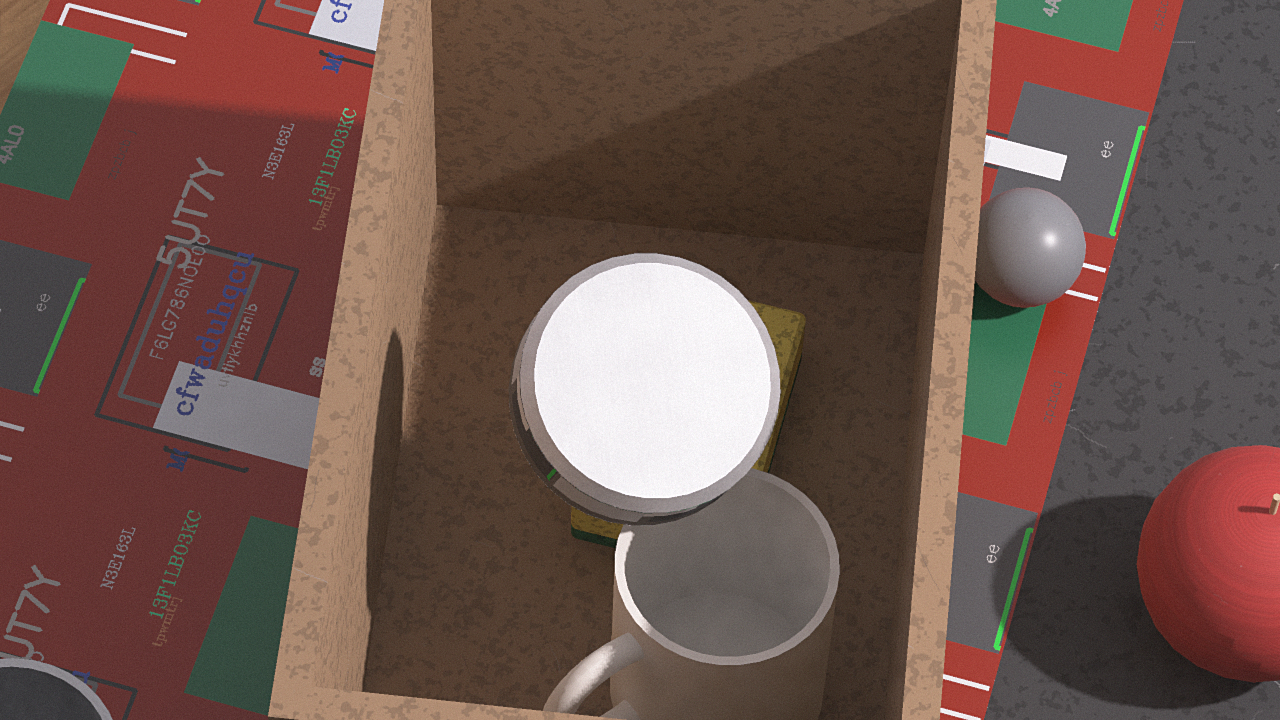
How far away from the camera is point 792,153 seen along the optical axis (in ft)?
5.205

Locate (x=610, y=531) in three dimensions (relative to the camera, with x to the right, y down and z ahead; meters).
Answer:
(-0.010, 0.059, 1.561)

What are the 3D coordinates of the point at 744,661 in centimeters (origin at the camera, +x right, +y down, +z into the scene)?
(3.4, 9.7, 145.1)

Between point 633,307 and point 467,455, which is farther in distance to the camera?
point 467,455

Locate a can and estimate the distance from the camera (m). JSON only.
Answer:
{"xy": [644, 389], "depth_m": 1.449}

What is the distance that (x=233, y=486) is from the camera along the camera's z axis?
1.584m

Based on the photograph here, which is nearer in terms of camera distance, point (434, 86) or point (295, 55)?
point (434, 86)

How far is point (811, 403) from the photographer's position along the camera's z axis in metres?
1.602

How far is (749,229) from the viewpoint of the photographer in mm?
1633

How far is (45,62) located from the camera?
1.671 metres

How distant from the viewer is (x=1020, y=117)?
166.9 cm

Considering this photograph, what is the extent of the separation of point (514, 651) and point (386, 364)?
11.8cm

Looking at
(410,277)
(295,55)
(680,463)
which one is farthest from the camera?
(295,55)

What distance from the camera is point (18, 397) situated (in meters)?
1.600

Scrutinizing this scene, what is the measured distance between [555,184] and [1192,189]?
23.5 cm

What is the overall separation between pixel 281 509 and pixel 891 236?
241 mm

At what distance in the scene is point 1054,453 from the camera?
1.598 meters

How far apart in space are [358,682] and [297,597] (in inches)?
5.96
